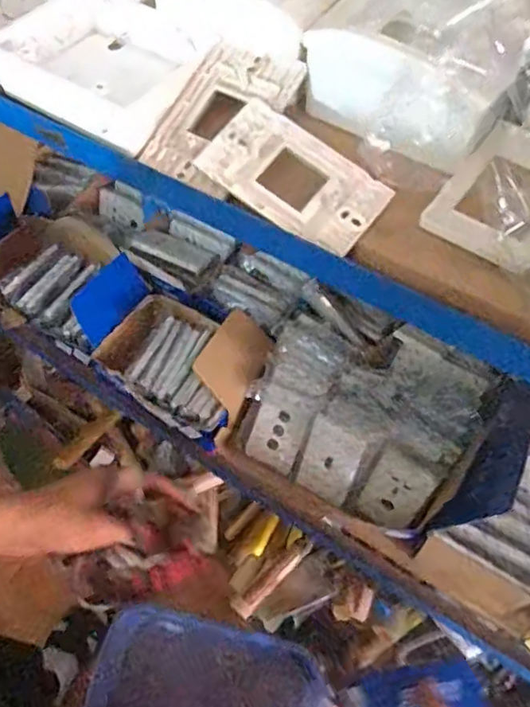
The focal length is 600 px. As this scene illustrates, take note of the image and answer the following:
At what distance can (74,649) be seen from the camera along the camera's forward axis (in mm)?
1305

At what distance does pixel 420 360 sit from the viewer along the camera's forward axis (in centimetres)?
81.1

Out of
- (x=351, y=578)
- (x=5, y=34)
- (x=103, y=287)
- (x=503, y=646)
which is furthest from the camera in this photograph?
(x=351, y=578)

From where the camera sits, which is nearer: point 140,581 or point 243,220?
point 243,220

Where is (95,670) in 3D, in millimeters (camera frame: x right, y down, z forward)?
(-371, 688, 1289)

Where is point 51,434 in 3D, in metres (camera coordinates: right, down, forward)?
(-0.506, 0.190, 1.378)

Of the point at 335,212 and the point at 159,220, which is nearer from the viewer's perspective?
the point at 335,212

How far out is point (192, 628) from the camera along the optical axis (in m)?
1.345

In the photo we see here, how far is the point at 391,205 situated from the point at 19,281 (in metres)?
0.741

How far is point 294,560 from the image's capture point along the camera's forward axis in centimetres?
119.6

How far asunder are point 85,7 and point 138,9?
50mm

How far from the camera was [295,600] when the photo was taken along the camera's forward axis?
1.217 m

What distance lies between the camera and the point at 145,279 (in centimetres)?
88.7

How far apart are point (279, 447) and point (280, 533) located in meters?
0.432

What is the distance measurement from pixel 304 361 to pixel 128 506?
358 millimetres

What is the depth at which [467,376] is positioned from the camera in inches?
30.83

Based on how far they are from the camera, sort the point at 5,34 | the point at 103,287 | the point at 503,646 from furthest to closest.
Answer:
the point at 103,287 > the point at 503,646 > the point at 5,34

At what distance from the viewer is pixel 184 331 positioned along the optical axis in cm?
87.8

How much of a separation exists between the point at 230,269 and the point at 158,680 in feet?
3.084

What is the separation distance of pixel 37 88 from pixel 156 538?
0.372 metres

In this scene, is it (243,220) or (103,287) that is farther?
(103,287)

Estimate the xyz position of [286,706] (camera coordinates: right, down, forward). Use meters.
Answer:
(0.043, 0.733, 1.266)

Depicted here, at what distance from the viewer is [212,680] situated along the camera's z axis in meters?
1.306
